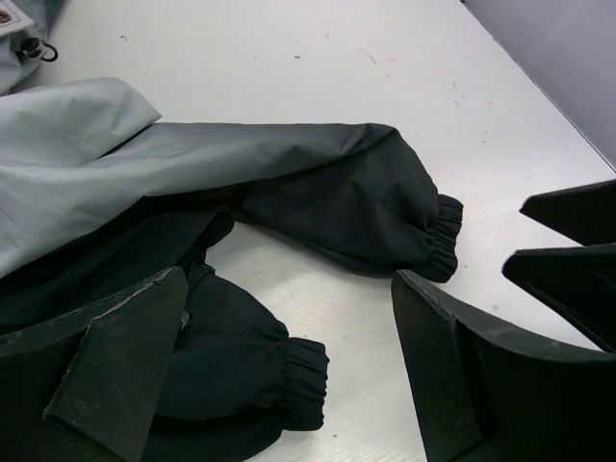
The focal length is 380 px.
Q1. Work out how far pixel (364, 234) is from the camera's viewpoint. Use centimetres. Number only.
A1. 31.5

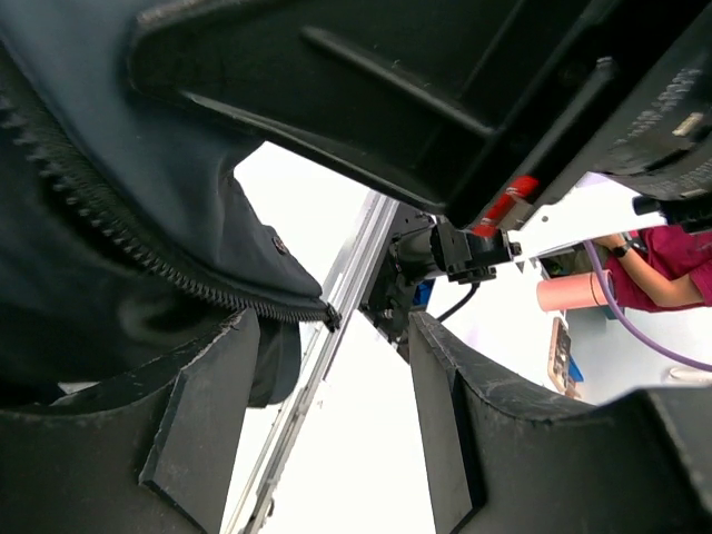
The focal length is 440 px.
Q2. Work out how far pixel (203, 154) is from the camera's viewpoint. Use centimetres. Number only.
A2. 10.7

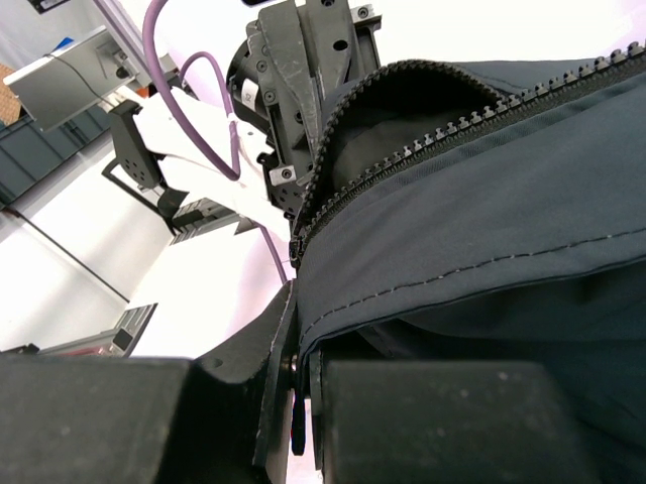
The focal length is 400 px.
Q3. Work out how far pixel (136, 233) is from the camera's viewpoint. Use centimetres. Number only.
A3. 268.8

